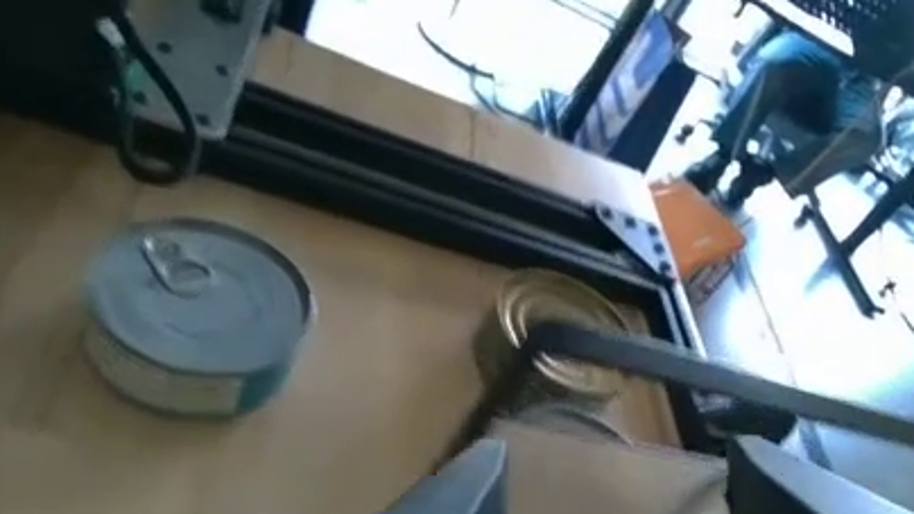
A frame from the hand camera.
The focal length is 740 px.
> To grasp the silver-lidded tin at (200,302), what opening width is needed (centimetres)? Round it. Digits only.
8
> which is nearer, the gold-lidded tin at (541,295) or the silver-lidded tin at (200,302)
silver-lidded tin
